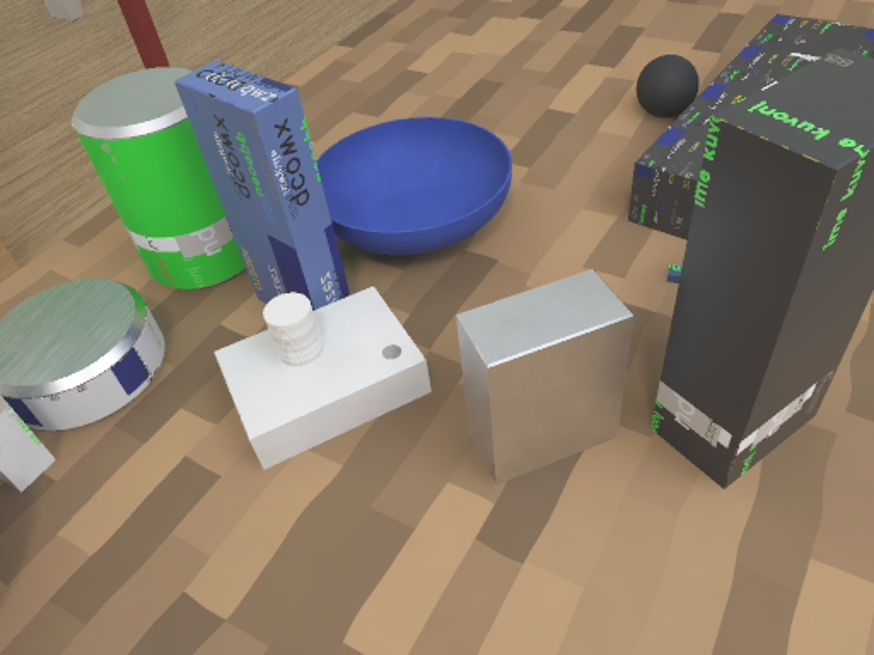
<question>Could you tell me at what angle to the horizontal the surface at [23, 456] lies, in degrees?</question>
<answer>90</answer>
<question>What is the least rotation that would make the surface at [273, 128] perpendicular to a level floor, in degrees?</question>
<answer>0</answer>
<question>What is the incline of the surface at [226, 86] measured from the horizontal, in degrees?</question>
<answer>0</answer>
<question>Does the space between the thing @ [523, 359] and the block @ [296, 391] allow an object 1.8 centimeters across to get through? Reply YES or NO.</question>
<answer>YES</answer>
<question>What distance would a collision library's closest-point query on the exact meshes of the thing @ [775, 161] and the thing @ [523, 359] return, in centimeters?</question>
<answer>1.6</answer>
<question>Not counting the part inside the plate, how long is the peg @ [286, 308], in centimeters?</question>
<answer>2.8</answer>
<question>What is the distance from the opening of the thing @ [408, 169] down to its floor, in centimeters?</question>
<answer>3.6</answer>
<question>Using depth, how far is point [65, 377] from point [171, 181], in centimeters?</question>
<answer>11.3</answer>
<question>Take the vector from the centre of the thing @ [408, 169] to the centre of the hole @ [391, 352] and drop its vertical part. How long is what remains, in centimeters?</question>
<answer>13.7</answer>
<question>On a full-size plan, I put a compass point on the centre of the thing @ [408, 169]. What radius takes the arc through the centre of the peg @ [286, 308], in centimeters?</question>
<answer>14.1</answer>
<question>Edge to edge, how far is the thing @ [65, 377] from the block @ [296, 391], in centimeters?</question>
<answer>4.0</answer>
